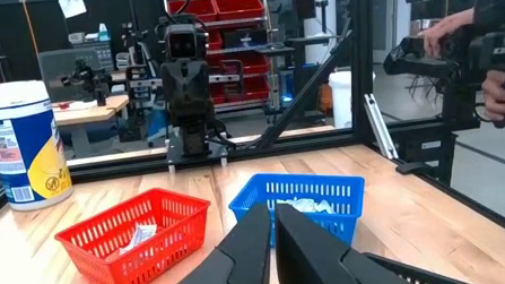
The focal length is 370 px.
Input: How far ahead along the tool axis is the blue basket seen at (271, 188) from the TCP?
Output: The blue basket seen at (271, 188): 376mm.
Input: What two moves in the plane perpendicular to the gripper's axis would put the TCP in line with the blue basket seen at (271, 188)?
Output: It's 33mm right and 161mm down.
